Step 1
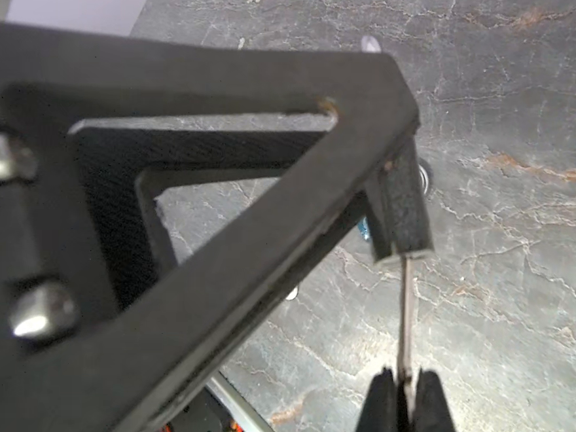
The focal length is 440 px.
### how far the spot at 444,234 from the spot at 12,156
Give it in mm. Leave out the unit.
270

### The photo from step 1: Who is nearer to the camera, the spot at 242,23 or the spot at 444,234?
spot at 444,234

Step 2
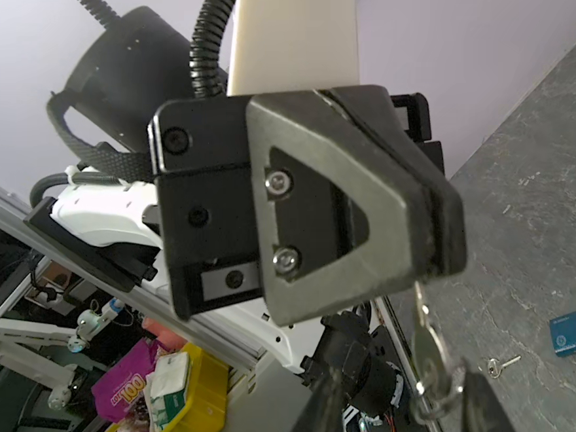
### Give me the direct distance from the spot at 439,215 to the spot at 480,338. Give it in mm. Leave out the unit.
520

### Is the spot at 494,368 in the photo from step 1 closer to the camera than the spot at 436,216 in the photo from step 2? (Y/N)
N

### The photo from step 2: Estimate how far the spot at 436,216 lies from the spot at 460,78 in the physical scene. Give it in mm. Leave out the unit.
745

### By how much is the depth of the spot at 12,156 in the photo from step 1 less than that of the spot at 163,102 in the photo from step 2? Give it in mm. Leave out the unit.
142

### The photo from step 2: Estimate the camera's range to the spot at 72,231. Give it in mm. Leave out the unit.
474

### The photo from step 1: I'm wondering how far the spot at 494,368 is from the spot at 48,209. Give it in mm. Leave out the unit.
273

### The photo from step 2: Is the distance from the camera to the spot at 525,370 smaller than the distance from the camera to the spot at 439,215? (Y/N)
N

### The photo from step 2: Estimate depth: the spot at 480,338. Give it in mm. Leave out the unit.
532

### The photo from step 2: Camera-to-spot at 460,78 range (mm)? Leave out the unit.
729

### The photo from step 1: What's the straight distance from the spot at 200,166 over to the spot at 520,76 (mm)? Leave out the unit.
251

